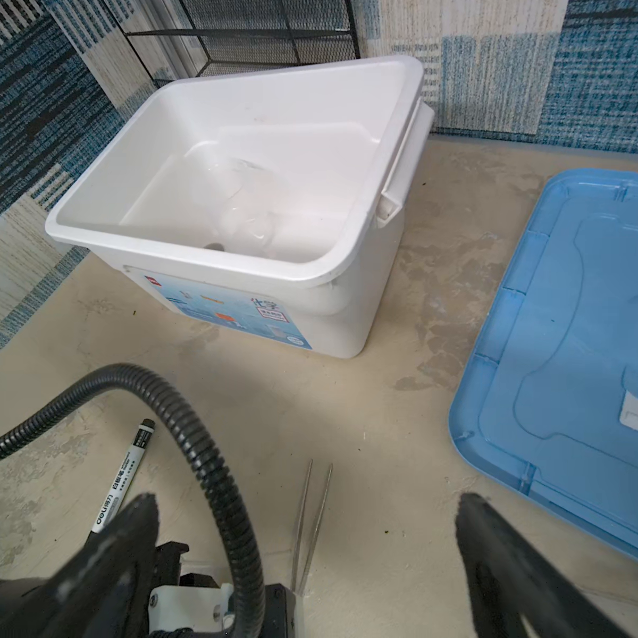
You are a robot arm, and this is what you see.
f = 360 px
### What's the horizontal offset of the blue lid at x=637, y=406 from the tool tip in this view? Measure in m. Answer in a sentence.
The lateral move that lines the hand up with the blue lid at x=637, y=406 is 0.260 m right.

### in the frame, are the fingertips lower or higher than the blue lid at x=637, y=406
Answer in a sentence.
The fingertips are lower in the frame.

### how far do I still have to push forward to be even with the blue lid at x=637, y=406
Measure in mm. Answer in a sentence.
The forward offset of the blue lid at x=637, y=406 from the gripper's fingertips along the gripper's pointing direction is 156 mm.

